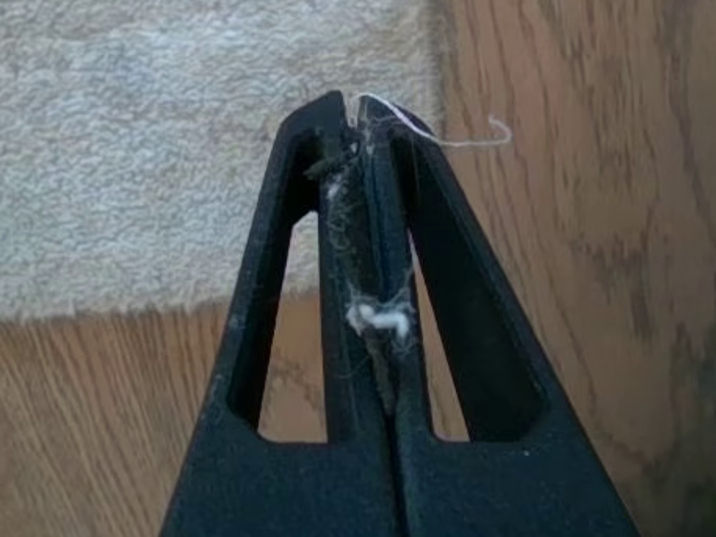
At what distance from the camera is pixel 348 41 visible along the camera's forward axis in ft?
1.386

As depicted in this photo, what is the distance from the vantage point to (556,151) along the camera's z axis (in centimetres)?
46.6

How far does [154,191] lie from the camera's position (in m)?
0.448

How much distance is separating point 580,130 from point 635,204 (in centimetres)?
4.6

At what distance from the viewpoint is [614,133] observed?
1.519 feet

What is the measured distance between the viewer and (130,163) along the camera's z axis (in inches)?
17.45

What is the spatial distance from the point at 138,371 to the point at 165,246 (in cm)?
8.5

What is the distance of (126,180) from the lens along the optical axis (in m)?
0.446

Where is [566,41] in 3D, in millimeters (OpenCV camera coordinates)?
(89, -98, 442)

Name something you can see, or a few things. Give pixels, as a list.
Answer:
- loose thread (458, 138)

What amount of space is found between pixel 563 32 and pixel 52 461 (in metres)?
0.335

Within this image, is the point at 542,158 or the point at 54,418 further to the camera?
the point at 54,418

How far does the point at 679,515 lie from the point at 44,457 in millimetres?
336

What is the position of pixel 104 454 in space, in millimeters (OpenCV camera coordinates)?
(-134, 97, 535)

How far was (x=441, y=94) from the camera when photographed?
17.65 inches

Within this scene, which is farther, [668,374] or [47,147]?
[668,374]

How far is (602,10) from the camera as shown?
436 mm
